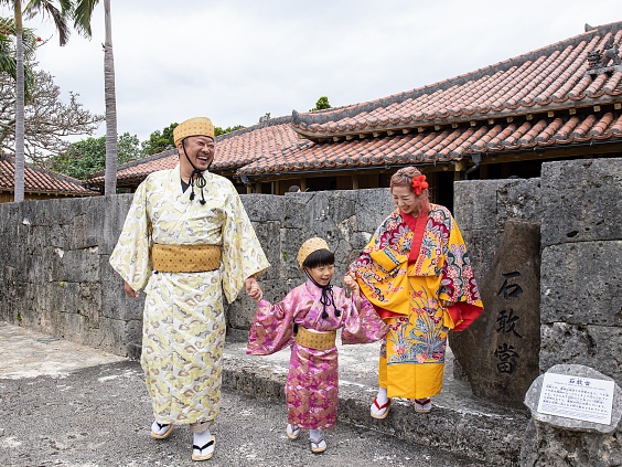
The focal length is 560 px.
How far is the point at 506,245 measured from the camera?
11.2 ft

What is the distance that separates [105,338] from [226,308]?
3.86ft

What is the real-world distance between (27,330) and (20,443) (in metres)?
3.87

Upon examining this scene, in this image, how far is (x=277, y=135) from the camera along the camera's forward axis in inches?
602

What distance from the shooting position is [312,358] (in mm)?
3054

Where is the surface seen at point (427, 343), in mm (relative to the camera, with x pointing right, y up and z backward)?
(637, -604, -3097)

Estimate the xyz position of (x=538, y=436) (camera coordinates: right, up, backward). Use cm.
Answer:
(102, -90, -253)

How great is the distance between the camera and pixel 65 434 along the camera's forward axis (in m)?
3.33

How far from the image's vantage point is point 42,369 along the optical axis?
15.8 feet

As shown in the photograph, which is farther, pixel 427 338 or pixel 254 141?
pixel 254 141

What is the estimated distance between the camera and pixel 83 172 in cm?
2539

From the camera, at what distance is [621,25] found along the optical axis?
11.7 m

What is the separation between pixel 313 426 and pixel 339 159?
274 inches

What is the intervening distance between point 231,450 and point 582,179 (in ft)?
7.55

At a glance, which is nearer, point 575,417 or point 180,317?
point 575,417

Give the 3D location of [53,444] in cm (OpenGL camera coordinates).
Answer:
(-146, -119, -318)

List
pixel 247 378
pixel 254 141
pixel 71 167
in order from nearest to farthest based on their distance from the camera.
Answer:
pixel 247 378
pixel 254 141
pixel 71 167

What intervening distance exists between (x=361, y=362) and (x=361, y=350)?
0.46m

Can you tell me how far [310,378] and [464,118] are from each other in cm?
713

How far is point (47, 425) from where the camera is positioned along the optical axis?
348 centimetres

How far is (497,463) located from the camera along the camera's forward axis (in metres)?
2.93

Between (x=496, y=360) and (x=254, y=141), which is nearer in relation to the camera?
(x=496, y=360)

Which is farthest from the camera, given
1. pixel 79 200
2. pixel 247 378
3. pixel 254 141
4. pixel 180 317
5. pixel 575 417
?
pixel 254 141
